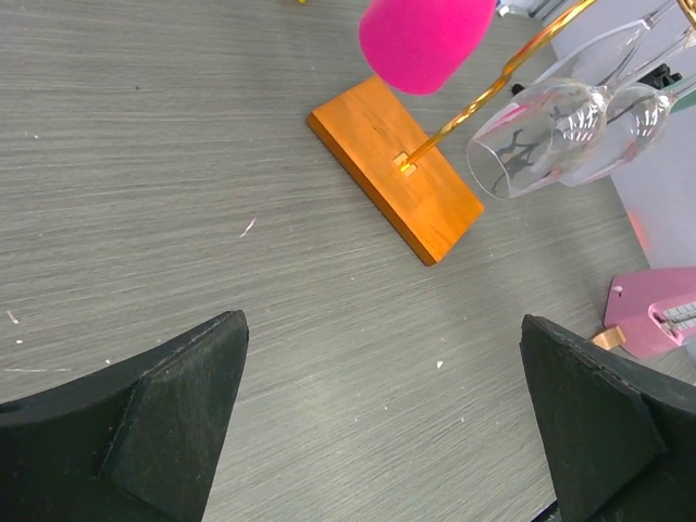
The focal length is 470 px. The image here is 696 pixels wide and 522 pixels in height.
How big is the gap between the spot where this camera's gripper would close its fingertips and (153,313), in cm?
28.9

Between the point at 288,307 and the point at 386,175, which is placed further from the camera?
the point at 386,175

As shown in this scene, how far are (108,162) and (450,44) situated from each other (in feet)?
0.96

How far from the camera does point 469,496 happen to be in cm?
46.0

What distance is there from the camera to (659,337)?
61.2 cm

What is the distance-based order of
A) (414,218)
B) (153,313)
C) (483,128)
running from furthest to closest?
1. (414,218)
2. (153,313)
3. (483,128)

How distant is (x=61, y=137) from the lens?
15.70 inches

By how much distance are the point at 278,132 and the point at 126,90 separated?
141 millimetres

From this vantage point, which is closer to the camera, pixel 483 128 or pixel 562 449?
pixel 562 449

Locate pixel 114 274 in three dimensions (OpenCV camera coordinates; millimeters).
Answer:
(-181, 11, 383)

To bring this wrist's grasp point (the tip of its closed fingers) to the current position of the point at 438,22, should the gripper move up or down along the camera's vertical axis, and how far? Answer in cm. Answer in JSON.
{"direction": "up", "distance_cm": 17.7}

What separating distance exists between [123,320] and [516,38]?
767mm

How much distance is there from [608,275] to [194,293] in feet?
2.00

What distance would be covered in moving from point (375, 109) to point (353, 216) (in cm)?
13.8

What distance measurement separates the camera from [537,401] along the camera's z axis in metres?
0.12

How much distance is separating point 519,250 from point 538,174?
29.1 centimetres

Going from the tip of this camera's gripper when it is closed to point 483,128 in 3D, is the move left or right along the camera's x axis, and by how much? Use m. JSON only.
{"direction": "right", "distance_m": 0.097}

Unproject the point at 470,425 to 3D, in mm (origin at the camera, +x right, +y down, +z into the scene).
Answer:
(131, 176, 489)

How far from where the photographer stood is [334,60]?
572mm

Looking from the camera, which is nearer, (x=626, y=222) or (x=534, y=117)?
(x=534, y=117)

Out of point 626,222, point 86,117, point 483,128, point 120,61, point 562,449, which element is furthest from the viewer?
point 626,222

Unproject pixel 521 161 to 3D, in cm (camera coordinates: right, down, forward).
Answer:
(13.2, -7.5, 34.5)

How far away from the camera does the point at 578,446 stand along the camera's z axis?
99 mm

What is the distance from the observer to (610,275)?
0.70m

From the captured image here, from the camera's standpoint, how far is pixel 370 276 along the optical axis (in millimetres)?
492

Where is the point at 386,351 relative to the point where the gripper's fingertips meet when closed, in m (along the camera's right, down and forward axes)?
(0.029, 0.073, 0.323)

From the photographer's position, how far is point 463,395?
498 millimetres
